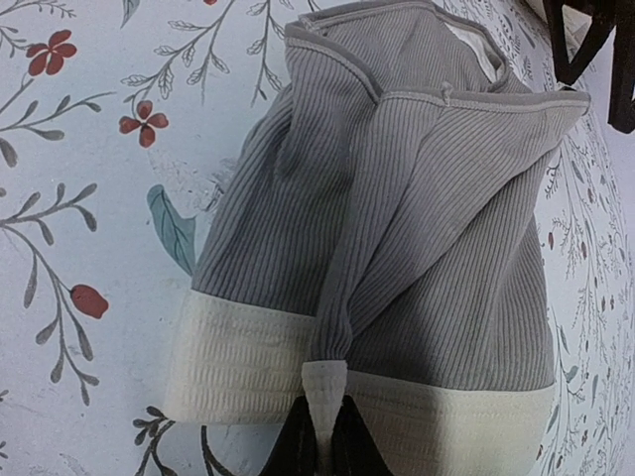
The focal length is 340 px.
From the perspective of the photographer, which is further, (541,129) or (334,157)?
(541,129)

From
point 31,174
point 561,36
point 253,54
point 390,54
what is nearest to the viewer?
point 31,174

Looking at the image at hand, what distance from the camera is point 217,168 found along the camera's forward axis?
9.8 centimetres

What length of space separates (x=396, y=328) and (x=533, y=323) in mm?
51

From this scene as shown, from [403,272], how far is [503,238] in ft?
0.15

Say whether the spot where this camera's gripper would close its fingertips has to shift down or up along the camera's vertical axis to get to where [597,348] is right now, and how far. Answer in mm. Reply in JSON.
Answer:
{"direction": "down", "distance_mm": 51}

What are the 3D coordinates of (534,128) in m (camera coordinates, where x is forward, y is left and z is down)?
(0.150, -0.115, -0.057)

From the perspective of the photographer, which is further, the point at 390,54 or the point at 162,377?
the point at 390,54

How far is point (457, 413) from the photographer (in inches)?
3.42

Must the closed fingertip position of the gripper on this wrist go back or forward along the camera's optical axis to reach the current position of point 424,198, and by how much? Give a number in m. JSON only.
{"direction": "forward", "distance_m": 0.026}

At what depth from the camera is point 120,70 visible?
87mm

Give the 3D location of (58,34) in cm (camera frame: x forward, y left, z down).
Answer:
(7.7, 8.9, -6.9)

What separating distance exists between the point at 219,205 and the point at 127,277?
0.03 metres

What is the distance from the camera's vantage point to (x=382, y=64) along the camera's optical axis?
0.438ft

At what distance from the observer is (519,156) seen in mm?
139

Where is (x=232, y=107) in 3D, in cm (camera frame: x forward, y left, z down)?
(10.4, 2.8, -4.2)

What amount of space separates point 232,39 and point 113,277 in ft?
0.30

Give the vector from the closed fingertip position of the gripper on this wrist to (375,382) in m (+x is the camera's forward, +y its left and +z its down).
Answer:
(0.003, -0.016, -0.007)

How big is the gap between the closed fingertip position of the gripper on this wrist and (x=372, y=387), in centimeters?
1.6

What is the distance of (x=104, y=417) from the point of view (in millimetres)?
70

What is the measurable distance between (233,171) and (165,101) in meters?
0.03

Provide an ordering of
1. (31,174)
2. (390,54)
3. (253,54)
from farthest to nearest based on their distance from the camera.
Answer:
(390,54)
(253,54)
(31,174)

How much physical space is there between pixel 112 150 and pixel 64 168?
0.051 ft

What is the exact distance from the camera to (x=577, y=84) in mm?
330

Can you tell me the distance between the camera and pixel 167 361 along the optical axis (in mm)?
82

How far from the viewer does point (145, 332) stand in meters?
0.08

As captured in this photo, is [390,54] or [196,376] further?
[390,54]
